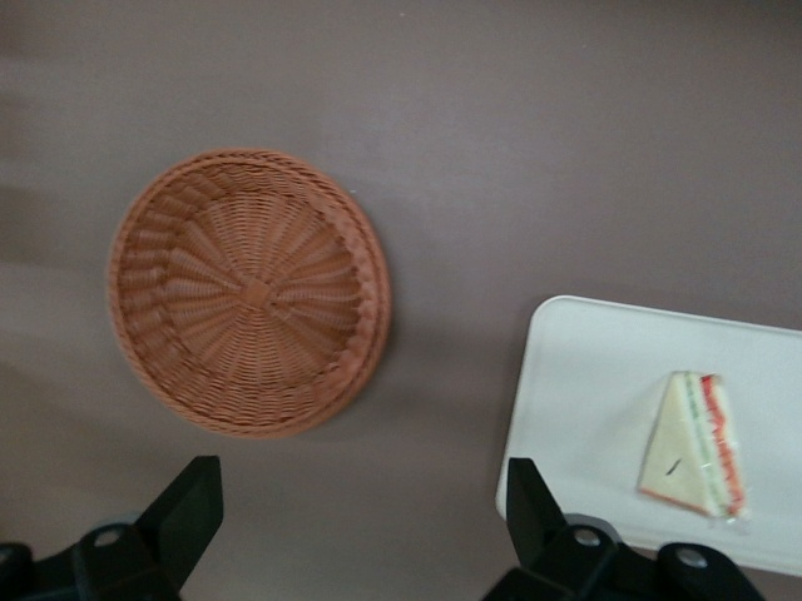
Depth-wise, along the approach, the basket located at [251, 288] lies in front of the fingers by 36.8 cm.
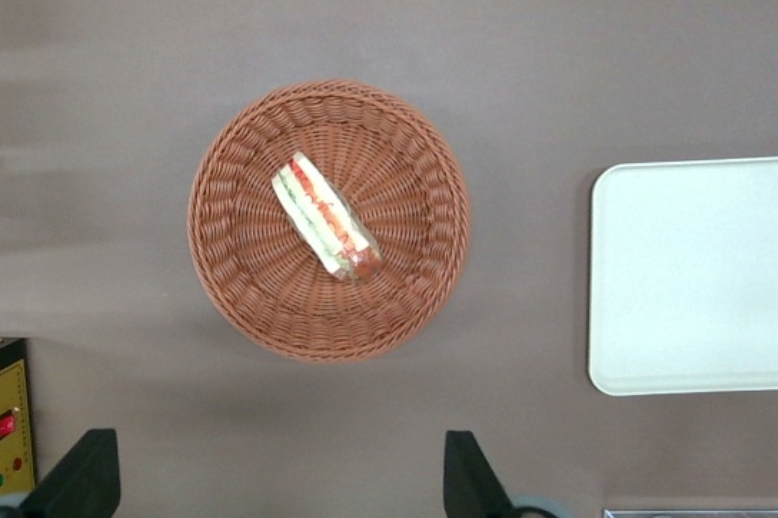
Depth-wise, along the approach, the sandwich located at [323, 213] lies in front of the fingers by 38.0 cm.
